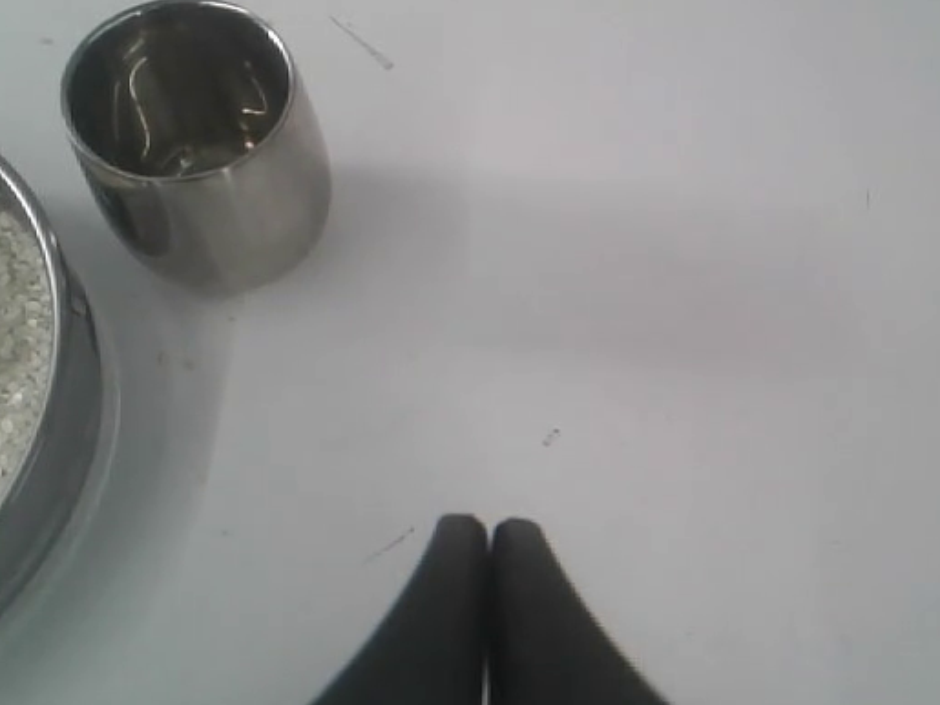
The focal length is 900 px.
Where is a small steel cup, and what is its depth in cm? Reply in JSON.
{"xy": [201, 134], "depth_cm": 34.7}
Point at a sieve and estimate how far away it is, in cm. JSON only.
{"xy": [66, 428], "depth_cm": 29.2}
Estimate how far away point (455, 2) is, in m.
0.418
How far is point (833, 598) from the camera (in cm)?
30.1
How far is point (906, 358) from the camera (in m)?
0.341
